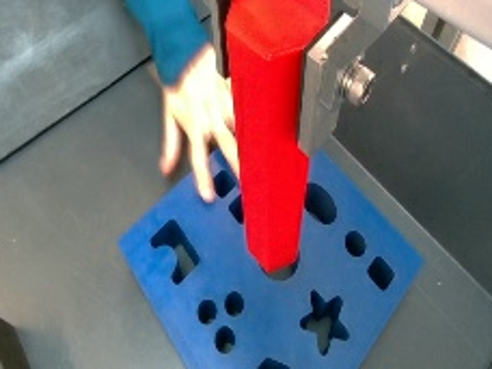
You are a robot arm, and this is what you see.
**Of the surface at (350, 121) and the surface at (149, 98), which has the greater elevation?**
the surface at (350, 121)

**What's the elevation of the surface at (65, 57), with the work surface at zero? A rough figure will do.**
2 inches

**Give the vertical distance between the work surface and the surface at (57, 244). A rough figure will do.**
0 inches

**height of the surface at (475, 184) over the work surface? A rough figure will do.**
3 inches

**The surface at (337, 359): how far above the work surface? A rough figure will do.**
2 inches

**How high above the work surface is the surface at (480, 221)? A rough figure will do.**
2 inches

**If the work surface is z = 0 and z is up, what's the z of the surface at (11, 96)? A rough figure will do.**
2 inches

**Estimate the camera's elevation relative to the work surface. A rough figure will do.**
15 inches

